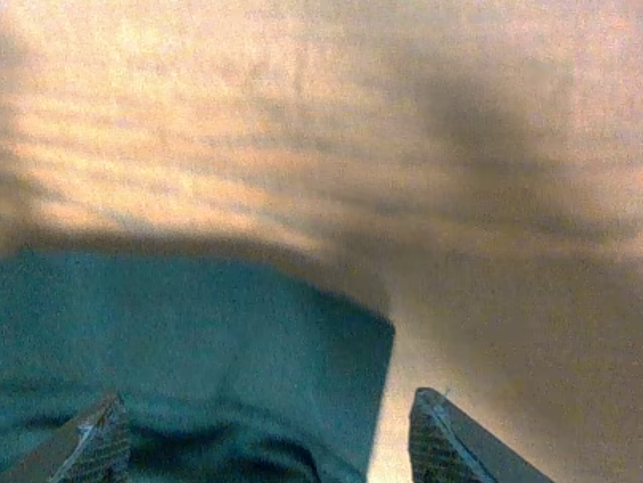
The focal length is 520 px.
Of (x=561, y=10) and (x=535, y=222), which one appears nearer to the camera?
(x=535, y=222)

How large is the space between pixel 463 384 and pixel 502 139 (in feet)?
0.41

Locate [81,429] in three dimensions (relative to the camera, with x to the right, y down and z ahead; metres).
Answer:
(-0.036, 0.028, 0.073)

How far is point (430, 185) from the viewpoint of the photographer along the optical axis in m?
0.27

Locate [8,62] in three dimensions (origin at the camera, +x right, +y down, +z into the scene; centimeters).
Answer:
(-17.5, -10.0, 27.1)

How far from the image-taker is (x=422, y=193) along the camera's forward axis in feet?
0.87

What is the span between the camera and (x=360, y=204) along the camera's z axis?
26.1 centimetres

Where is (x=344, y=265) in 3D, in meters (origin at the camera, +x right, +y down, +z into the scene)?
(0.010, 0.012, 0.252)

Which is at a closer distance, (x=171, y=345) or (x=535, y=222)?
(x=171, y=345)

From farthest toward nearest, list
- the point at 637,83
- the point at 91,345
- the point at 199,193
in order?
1. the point at 637,83
2. the point at 199,193
3. the point at 91,345

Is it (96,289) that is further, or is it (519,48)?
(519,48)

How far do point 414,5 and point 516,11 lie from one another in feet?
0.18

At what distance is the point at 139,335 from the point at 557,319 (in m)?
0.19

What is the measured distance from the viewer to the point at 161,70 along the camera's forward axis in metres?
0.27

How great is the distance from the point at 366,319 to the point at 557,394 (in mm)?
91

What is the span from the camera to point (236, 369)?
21.0 cm

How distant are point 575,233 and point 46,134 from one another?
0.27 metres

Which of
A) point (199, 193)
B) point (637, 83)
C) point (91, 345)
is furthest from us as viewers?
point (637, 83)

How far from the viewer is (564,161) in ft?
0.90

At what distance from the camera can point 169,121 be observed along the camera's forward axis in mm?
267

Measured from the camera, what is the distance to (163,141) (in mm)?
264

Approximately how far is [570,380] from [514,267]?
5.5cm

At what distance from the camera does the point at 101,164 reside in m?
0.26
